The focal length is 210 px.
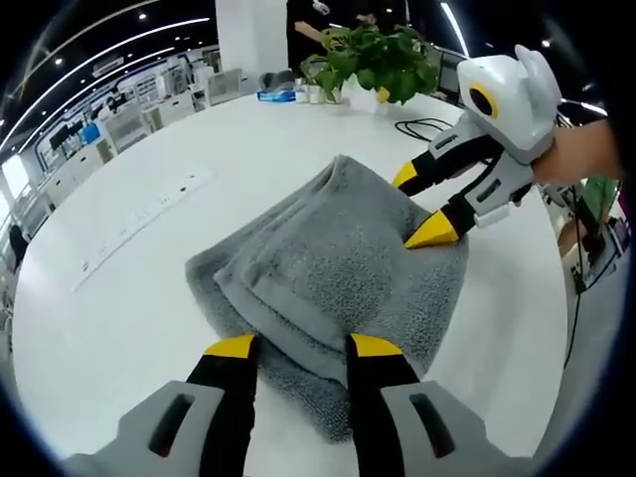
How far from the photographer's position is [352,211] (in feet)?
0.580

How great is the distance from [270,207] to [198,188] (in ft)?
0.418

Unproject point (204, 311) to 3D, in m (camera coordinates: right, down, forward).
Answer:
(-0.082, 0.053, 0.142)

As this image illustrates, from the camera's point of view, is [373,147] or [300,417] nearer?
[300,417]

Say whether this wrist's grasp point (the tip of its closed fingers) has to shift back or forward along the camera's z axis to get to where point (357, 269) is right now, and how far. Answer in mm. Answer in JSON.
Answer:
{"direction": "forward", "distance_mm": 22}

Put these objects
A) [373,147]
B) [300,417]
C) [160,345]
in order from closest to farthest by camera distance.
[300,417]
[160,345]
[373,147]

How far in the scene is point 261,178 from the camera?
10.78 inches

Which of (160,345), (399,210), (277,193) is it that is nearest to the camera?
(160,345)

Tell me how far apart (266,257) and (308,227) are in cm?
4.2

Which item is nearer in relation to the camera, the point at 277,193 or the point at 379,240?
the point at 379,240

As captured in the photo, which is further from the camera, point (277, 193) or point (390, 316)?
point (277, 193)

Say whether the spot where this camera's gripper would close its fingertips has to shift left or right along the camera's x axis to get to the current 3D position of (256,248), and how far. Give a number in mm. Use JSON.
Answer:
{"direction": "left", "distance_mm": 37}

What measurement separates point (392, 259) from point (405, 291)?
0.028 m

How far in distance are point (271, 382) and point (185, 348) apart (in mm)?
78

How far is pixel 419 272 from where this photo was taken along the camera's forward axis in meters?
0.147

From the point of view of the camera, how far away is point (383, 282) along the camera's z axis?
0.469ft

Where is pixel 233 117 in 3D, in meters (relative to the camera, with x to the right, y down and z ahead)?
(-0.230, -0.367, 0.512)

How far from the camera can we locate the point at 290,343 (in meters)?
0.117

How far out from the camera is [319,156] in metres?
0.313

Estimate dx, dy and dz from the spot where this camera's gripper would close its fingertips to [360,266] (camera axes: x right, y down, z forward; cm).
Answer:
(3.7, -3.3, 2.3)

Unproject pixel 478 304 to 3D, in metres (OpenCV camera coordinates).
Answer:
(0.158, 0.059, 0.147)

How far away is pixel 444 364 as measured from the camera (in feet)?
0.387

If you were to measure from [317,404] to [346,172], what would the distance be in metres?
0.190

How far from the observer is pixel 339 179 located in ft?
0.624

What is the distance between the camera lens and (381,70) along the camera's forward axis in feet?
1.184

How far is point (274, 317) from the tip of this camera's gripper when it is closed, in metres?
0.021

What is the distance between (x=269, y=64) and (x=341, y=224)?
10.412 ft
